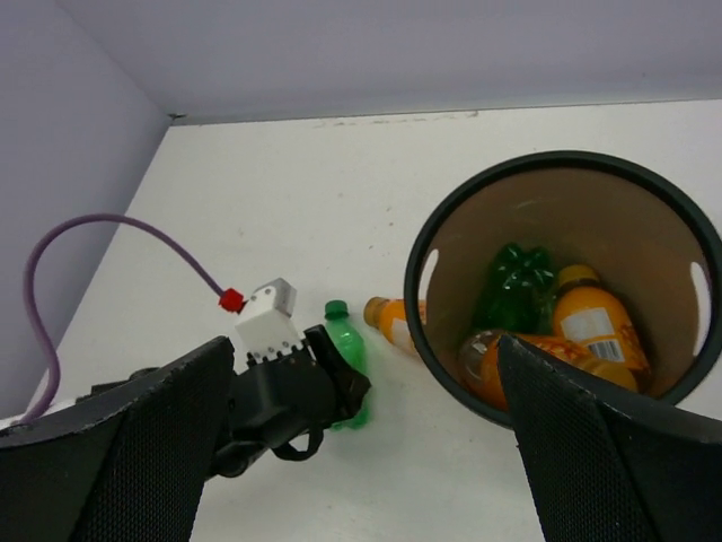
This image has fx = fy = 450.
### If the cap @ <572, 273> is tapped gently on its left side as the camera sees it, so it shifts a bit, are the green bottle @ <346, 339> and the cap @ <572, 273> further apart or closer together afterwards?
further apart

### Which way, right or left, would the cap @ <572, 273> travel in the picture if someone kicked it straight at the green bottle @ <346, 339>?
left

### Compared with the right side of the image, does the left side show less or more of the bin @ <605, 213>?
less

